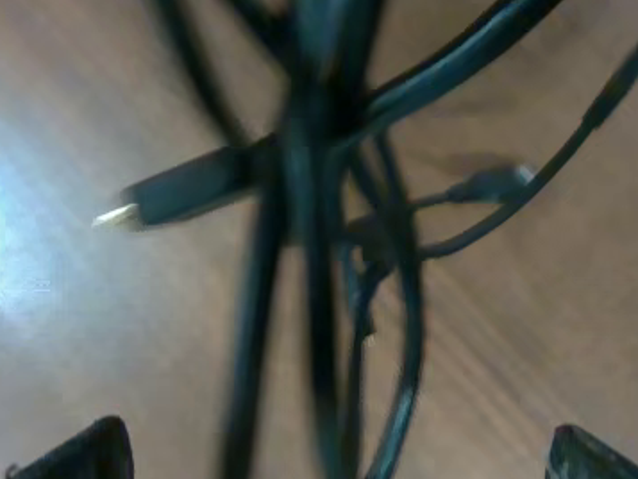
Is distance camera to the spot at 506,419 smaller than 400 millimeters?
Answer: yes
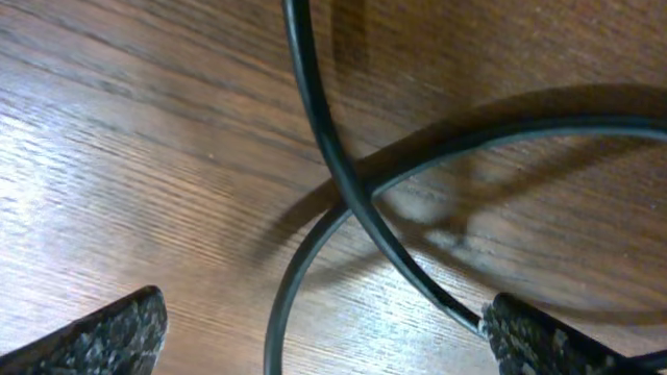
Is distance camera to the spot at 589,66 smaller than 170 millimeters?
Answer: yes
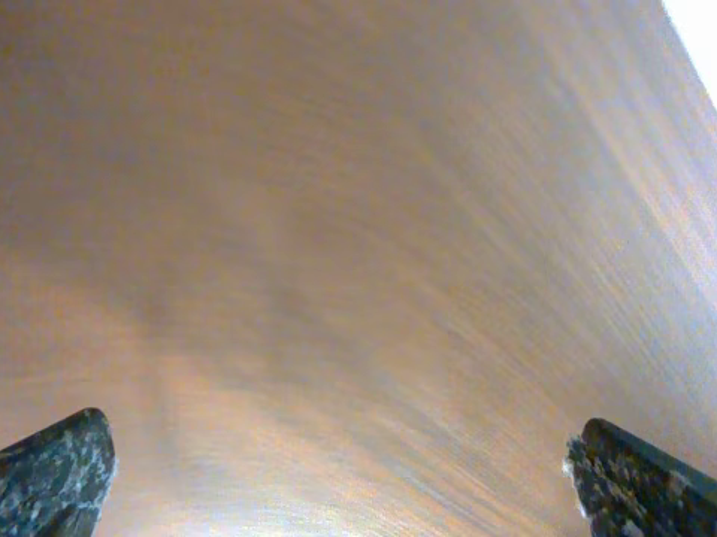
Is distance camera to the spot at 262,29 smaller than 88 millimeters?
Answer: no
